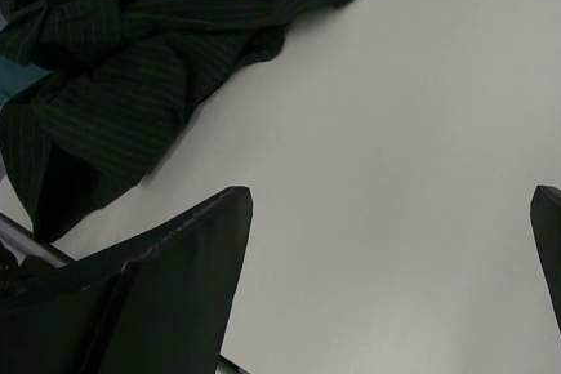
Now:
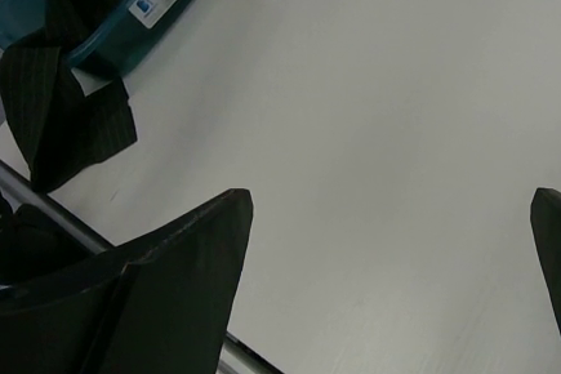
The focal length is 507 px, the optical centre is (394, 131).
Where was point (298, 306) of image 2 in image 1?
[305, 334]
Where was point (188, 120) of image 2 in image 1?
[185, 160]
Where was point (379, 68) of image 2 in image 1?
[367, 94]
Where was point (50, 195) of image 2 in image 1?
[54, 244]
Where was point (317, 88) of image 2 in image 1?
[309, 118]
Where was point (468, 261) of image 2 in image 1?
[467, 275]
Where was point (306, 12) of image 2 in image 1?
[292, 45]
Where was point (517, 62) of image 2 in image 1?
[499, 77]
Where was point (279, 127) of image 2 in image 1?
[274, 159]
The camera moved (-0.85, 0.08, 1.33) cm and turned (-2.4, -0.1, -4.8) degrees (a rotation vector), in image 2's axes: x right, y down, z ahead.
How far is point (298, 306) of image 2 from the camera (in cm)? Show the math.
Same point in image 1: (305, 334)
Lens distortion: small
With the camera's turn undone = (305, 334) rotated by (2.4, 0.1, 4.8) degrees = (292, 302)
Disparity in x = 292 - 298 = -6 px, too small to triangulate
Estimated depth ≈ 44.9 cm
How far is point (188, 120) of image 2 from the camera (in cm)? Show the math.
Same point in image 1: (185, 160)
Lens distortion: small
With the camera's turn undone = (185, 160) rotated by (2.4, 0.1, 4.8) degrees = (185, 121)
Disparity in x = 185 - 188 = -3 px, too small to triangulate
Estimated depth ≈ 59.3 cm
